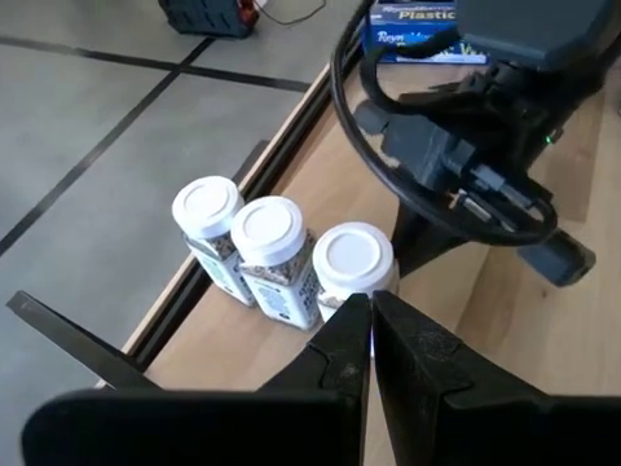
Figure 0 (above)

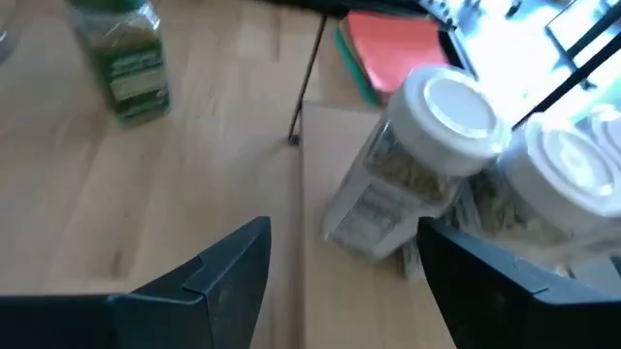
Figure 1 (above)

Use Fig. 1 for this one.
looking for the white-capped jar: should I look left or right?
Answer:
Right
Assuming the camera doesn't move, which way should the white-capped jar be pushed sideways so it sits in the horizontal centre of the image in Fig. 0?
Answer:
Right
